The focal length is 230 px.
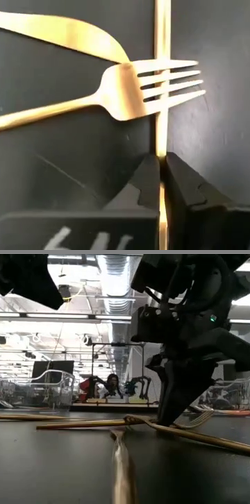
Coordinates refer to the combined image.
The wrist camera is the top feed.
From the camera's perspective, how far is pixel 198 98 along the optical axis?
0.339 feet

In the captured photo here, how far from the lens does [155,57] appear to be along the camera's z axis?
10.0cm

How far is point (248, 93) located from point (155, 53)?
4.9 cm

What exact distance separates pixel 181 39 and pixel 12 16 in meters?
0.08

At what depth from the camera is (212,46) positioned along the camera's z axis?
10.3 centimetres

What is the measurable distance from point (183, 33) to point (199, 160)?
6.0cm

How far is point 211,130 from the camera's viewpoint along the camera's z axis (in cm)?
10.4

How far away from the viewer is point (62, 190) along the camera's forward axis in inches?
4.08

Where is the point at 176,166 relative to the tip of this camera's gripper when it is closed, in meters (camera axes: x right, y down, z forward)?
(0.004, -0.002, -0.022)

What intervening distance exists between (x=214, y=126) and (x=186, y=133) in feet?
0.04

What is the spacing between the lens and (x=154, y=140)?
10.2 centimetres

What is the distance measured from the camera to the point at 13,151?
0.10m

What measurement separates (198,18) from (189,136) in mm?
55

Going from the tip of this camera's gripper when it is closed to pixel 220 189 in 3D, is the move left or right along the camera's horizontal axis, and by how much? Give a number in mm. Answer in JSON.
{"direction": "right", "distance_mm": 30}

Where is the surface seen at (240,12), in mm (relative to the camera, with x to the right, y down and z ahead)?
(55, -53, 102)

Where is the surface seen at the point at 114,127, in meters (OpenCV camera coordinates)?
(-0.004, 0.001, 0.103)

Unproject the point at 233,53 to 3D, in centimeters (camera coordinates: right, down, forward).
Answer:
(5.1, -3.4, 10.3)

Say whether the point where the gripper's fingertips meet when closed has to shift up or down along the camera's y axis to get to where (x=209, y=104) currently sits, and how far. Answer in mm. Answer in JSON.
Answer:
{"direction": "up", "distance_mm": 28}

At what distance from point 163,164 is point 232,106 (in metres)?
0.04

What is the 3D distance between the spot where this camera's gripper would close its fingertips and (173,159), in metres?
0.01

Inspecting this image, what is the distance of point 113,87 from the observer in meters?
0.10

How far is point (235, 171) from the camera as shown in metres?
0.10
